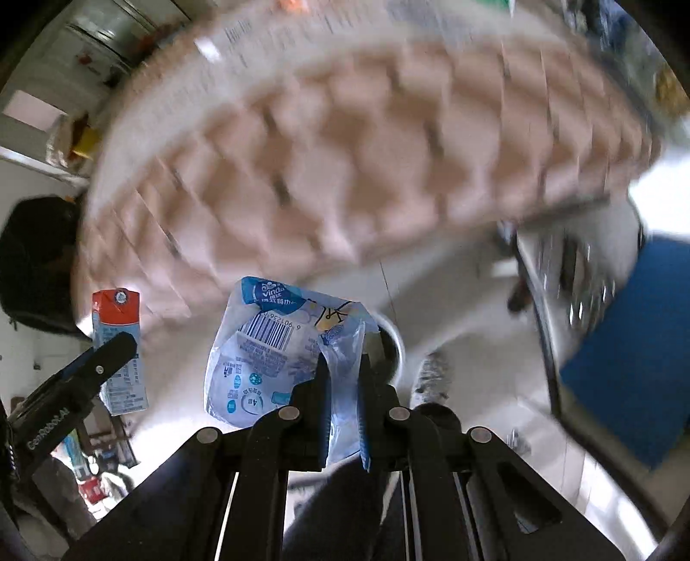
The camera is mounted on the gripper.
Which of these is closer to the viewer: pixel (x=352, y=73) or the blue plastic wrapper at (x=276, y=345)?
the blue plastic wrapper at (x=276, y=345)
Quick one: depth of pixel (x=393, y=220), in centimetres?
21.7cm
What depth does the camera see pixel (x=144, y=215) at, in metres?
0.234m
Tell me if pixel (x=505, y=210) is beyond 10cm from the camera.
yes
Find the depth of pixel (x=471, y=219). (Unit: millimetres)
248mm
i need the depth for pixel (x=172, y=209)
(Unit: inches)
8.7in
